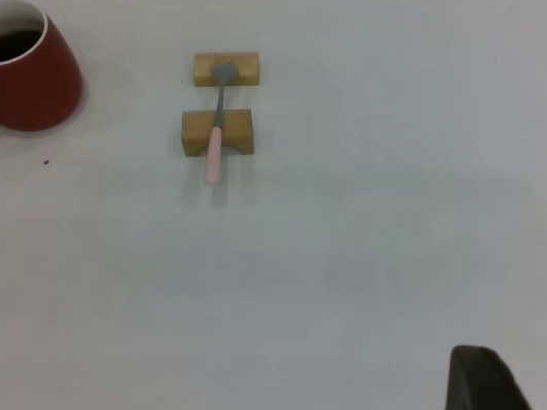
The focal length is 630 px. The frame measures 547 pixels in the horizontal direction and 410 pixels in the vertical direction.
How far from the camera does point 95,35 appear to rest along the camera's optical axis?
651 mm

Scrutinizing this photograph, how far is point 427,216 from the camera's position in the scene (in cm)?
54.3

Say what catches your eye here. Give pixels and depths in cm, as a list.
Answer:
- spoon (216, 130): 55.2 cm
- cup (20, 67): 52.9 cm

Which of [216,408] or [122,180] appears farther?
[122,180]

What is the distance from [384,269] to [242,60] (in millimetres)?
253

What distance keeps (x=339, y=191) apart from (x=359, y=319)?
0.12 metres

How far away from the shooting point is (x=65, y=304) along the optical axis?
1.656ft

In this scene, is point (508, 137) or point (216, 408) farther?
point (508, 137)

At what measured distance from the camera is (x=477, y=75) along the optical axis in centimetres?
62.2

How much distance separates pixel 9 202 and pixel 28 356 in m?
0.14

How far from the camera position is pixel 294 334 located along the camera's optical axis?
49.0cm

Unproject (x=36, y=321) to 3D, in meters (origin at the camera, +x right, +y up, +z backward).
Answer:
(-0.185, -0.092, -0.498)

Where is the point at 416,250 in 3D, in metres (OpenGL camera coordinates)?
(0.120, -0.038, -0.526)

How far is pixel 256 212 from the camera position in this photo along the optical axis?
54.6 cm

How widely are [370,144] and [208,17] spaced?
8.91 inches

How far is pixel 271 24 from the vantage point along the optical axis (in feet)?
2.16

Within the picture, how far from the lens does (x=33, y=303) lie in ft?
1.66
